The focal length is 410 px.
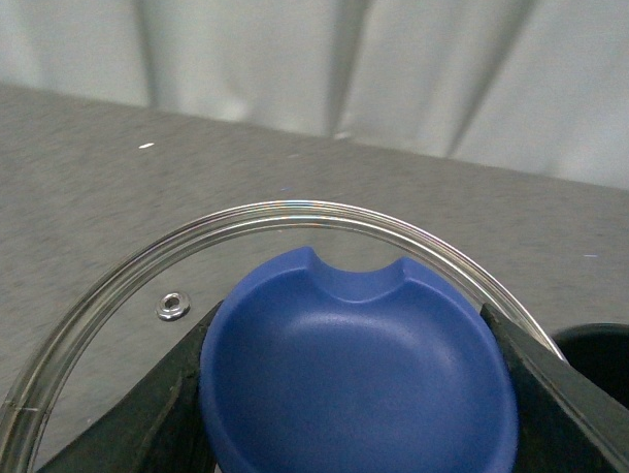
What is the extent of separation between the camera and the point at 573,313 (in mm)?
310

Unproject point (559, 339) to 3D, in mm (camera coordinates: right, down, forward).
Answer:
(103, 43, 171)

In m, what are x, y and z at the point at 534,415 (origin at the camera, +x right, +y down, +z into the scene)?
(0.041, 0.034, 0.076)

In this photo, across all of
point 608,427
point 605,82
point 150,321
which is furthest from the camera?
point 605,82

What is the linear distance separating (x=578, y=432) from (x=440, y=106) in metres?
0.381

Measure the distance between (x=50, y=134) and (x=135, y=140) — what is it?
0.247 feet

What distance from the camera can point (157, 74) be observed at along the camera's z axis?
413 mm

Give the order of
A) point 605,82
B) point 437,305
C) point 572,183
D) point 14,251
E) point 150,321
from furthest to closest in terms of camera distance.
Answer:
1. point 572,183
2. point 605,82
3. point 14,251
4. point 150,321
5. point 437,305

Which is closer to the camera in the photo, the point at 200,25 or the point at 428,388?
the point at 428,388

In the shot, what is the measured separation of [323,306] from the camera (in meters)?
0.087

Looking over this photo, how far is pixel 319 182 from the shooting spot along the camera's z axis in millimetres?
376

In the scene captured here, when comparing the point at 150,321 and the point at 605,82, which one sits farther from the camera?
the point at 605,82

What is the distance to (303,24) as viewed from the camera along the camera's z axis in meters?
0.352

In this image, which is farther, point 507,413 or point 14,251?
point 14,251

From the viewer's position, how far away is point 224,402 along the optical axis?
72 millimetres

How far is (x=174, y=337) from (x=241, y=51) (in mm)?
266

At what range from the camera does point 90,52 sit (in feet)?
1.291

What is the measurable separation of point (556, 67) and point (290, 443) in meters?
0.390

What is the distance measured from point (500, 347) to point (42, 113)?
0.456 metres

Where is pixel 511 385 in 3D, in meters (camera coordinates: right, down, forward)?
(0.040, 0.030, 0.082)

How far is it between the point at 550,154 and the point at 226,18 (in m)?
0.341

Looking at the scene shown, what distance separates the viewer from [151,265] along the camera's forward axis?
135 mm

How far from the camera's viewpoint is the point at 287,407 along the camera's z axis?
0.253 ft
